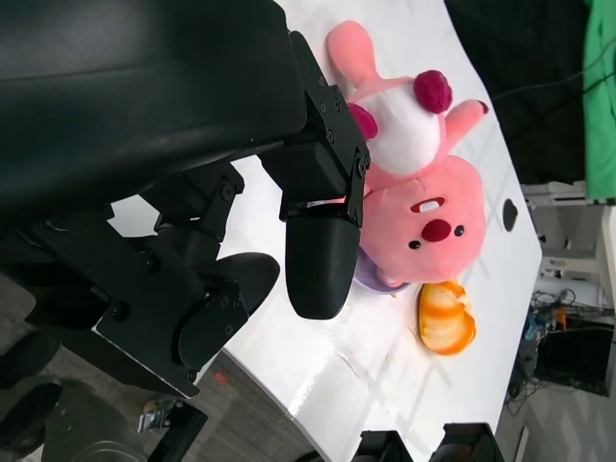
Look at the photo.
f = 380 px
- Compared with pixel 507,378, is pixel 333,51 farther from the camera? Return JSON.
- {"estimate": false}
- depth from camera for pixel 168,341
Answer in mm. Return JSON.
- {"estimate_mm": 87}
- Distance of pixel 542,40 from the lens? Answer in mm. Return JSON.
- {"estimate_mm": 731}
- Estimate the distance that separates pixel 286,180 and pixel 333,51. Answer in mm. Return JSON.
- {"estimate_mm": 255}
- Is pixel 121,20 at a shallower depth than pixel 286,180? Return JSON.
- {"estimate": true}
